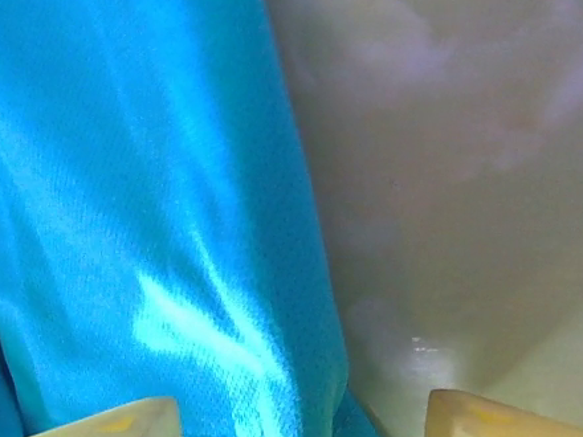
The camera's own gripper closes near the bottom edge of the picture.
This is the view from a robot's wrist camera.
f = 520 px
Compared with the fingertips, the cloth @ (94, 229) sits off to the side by 5.2 cm to the left.
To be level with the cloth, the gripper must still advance 4.7 cm.
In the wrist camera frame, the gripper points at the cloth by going up.
